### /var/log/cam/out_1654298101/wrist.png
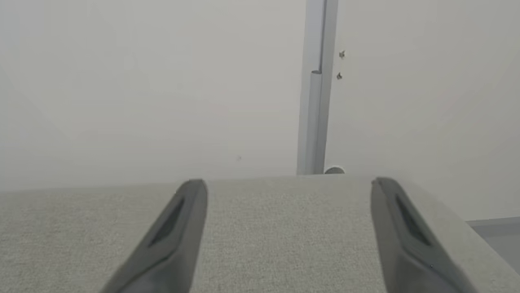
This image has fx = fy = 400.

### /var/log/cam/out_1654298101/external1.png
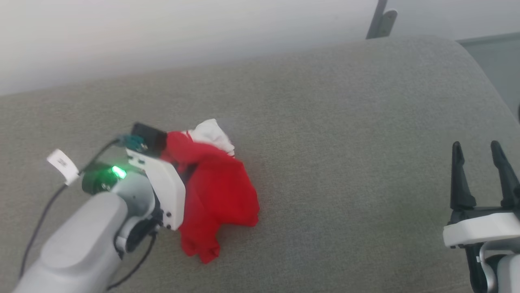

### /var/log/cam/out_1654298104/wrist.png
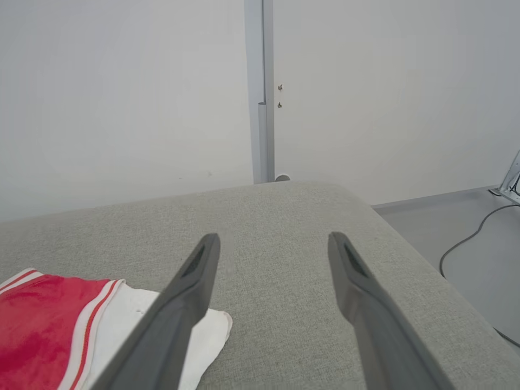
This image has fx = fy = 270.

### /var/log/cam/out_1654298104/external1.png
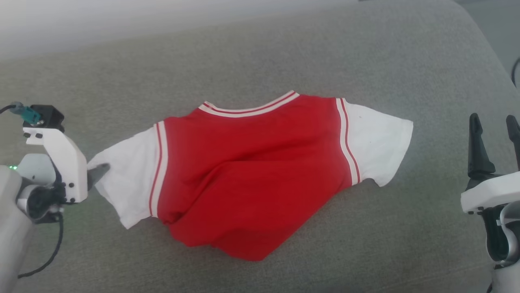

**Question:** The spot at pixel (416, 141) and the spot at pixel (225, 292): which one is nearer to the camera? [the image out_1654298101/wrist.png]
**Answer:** spot at pixel (225, 292)

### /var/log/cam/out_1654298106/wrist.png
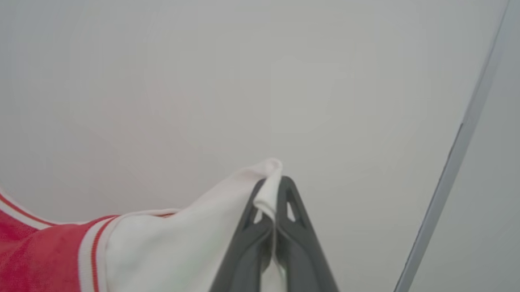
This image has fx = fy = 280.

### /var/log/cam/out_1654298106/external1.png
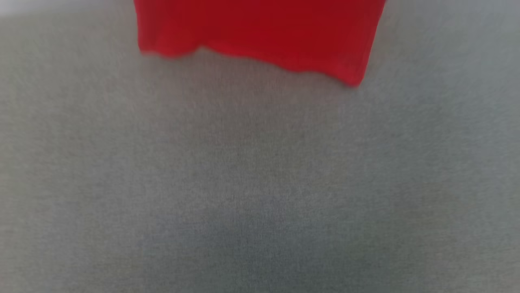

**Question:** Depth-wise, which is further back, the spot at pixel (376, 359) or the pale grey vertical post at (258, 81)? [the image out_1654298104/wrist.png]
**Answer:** pale grey vertical post at (258, 81)

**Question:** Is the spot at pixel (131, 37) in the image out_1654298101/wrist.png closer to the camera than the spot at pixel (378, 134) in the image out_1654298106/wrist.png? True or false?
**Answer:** False.

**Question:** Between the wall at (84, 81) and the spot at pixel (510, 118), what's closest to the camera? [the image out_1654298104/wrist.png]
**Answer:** wall at (84, 81)

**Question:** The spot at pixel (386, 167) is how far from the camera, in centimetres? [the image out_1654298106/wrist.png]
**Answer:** 36.1

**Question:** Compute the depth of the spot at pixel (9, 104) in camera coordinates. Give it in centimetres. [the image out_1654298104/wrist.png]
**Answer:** 44.6

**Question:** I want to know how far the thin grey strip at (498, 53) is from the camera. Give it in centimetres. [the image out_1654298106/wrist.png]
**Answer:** 36.1

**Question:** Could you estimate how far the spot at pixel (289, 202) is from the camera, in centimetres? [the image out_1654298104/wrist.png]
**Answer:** 41.7

